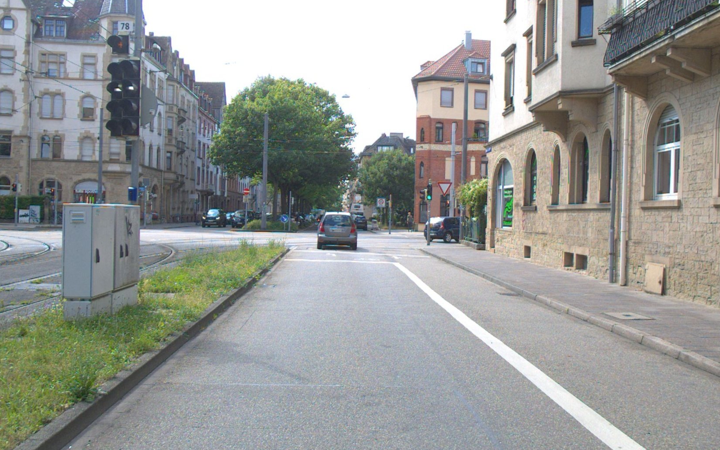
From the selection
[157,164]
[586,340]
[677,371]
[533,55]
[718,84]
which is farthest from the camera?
[157,164]

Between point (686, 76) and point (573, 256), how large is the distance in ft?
24.8

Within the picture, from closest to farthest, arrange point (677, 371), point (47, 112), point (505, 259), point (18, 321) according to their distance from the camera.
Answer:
1. point (677, 371)
2. point (18, 321)
3. point (505, 259)
4. point (47, 112)

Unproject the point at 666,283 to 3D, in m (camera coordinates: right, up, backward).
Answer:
(6.18, -1.12, -14.36)

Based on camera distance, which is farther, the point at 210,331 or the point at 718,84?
the point at 718,84

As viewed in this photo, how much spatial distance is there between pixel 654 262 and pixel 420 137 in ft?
183

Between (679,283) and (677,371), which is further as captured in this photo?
(679,283)

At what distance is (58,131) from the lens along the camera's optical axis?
6350cm

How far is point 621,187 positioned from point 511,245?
10.3 metres

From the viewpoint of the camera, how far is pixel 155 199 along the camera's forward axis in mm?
75045

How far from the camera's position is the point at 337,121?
75.4m

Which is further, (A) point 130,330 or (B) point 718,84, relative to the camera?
(B) point 718,84

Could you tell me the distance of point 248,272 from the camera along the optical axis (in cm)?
1614

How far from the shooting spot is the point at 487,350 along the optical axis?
27.4 ft

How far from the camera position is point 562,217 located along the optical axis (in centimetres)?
2113

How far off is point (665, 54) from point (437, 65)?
192 ft

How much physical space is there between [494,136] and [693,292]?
17541 millimetres

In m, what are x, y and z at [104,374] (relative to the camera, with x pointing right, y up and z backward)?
(-2.13, -1.19, -5.87)

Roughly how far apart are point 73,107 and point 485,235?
46.3 meters

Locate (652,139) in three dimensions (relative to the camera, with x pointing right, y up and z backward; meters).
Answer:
(6.35, 1.78, -15.45)

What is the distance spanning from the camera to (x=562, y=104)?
1837 centimetres

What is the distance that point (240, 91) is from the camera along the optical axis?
79444 mm

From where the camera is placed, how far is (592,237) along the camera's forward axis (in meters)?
18.6
